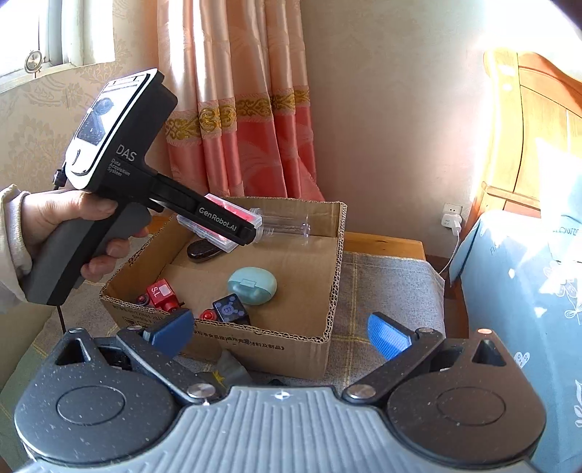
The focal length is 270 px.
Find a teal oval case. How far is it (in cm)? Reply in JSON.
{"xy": [252, 286], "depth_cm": 31.1}
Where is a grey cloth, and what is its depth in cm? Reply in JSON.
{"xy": [382, 291], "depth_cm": 34.9}
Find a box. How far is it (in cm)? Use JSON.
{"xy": [291, 338], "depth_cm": 20.7}
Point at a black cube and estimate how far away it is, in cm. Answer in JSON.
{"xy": [230, 309], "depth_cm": 28.5}
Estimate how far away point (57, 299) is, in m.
0.15
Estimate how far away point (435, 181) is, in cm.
95.0
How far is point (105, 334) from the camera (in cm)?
29.7
